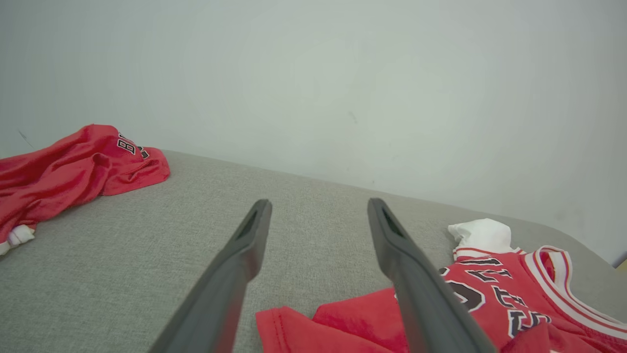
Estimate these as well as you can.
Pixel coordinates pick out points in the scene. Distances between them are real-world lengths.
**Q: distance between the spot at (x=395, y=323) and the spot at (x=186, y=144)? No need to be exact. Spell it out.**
six hundred forty-nine millimetres

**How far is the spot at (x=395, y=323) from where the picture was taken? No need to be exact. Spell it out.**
one hundred eighty-two millimetres

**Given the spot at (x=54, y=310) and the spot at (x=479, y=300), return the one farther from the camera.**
the spot at (x=479, y=300)

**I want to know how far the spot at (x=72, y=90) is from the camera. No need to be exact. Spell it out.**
five hundred seventy-four millimetres

